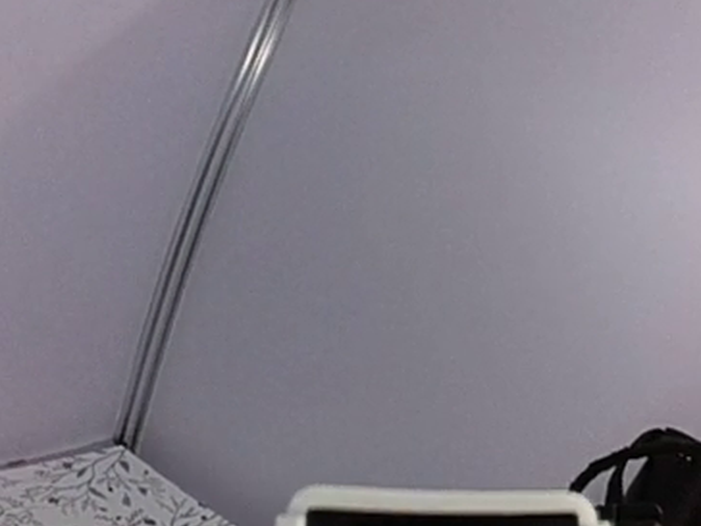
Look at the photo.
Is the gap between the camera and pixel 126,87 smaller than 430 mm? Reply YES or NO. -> NO.
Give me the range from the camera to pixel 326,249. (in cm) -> 87.8 cm.
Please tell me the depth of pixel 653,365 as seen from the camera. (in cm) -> 70.4 cm.
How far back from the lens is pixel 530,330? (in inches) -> 30.1 in.
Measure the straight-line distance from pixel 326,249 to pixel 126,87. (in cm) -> 33.4 cm.
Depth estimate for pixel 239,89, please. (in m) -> 0.925 m.
